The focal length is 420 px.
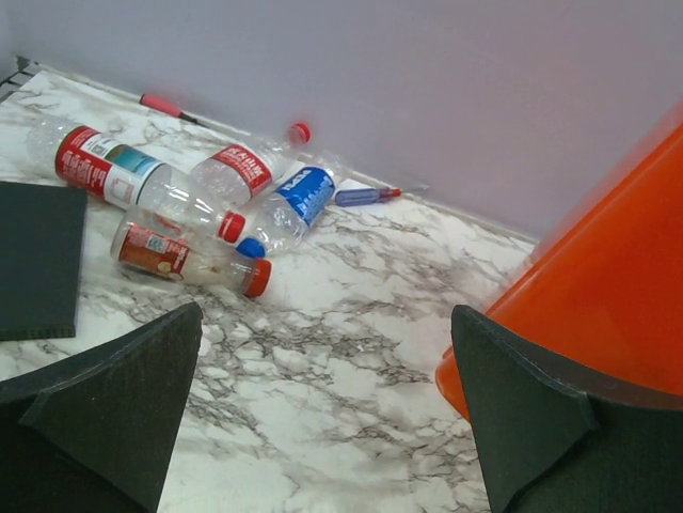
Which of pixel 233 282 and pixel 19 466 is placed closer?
pixel 19 466

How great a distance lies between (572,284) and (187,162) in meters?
0.467

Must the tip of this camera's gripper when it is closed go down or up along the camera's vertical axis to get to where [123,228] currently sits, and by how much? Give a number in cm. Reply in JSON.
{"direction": "up", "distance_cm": 4.9}

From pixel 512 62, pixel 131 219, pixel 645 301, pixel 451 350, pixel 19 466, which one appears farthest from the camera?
pixel 512 62

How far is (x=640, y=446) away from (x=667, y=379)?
32.7 cm

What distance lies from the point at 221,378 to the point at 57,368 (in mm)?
308

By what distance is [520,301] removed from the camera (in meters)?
0.375

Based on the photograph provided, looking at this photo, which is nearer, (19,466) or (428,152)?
(19,466)

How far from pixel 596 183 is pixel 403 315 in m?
0.441

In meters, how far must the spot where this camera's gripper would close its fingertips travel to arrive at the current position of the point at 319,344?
0.307

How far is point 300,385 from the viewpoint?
1.340 feet

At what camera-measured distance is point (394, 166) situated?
688mm

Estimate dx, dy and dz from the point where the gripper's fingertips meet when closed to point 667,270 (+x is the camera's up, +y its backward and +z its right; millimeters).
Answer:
(13, -129, 223)

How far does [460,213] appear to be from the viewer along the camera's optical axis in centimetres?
73.5

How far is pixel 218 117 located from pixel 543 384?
64.6cm

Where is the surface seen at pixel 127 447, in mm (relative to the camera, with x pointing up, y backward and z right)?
(-44, -98, -52)

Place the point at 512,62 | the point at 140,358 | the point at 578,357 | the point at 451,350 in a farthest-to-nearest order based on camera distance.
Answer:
the point at 512,62 > the point at 451,350 > the point at 578,357 > the point at 140,358

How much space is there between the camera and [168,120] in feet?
1.926

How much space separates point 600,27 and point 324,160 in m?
0.398

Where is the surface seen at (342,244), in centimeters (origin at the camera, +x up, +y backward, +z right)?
(2.3, -56.2, -0.4)

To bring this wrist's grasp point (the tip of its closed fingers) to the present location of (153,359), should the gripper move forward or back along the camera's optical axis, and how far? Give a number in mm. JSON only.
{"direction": "back", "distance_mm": 38}

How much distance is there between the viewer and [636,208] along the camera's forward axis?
0.282 meters

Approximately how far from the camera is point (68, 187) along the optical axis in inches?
17.56

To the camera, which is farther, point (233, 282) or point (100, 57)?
point (100, 57)

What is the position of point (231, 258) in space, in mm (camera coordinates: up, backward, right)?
(4, -425, -116)

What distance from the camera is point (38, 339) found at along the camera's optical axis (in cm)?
34.1

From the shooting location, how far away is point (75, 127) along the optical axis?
1.394 ft
